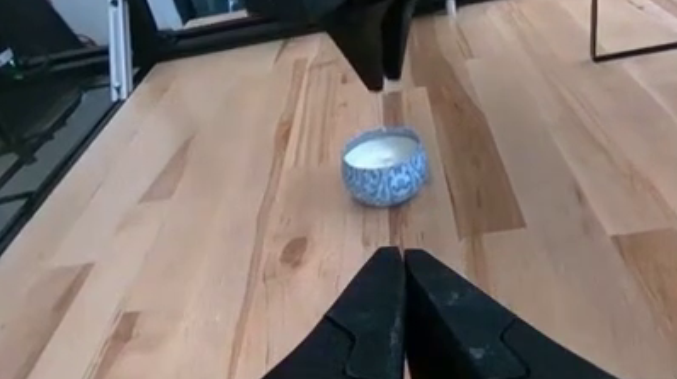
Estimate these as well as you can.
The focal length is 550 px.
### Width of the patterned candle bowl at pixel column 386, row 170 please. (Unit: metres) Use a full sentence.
Measured across, the patterned candle bowl at pixel column 386, row 170 comes to 0.061 m.

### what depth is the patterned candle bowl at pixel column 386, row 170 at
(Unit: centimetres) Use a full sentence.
Looking through the camera, the patterned candle bowl at pixel column 386, row 170 is about 37.9 cm away.

